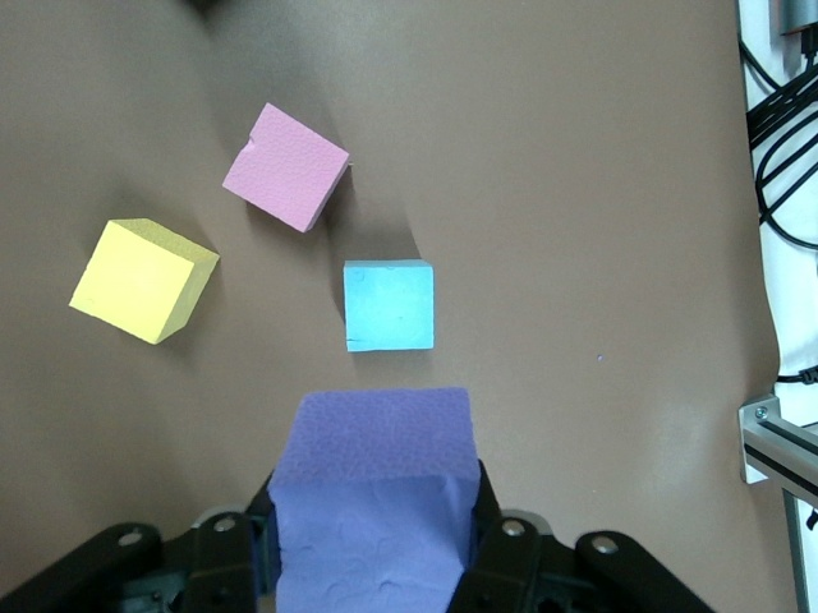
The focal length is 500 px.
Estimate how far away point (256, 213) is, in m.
0.379
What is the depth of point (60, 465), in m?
0.401
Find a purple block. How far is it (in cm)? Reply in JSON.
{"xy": [376, 479], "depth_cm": 12.6}
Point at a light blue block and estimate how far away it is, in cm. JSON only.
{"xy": [387, 294], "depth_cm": 34.1}
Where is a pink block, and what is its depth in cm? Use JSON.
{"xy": [288, 171], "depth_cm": 31.8}
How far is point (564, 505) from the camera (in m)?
0.455
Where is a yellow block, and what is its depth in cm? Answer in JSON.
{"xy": [143, 281], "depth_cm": 32.2}
